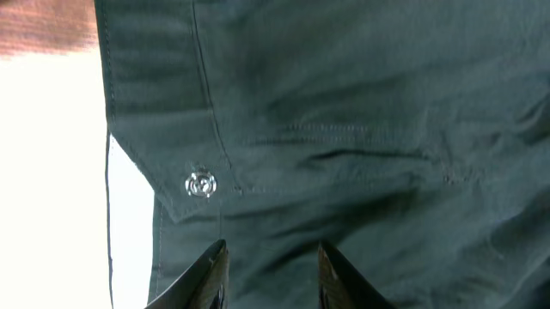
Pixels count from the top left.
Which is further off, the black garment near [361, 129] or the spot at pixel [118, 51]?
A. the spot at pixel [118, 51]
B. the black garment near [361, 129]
B
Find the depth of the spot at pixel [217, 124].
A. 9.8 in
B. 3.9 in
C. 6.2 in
C
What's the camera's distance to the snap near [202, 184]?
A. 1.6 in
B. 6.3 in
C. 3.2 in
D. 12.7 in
B
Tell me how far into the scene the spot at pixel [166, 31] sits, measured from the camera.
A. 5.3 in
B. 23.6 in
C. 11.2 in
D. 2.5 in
A
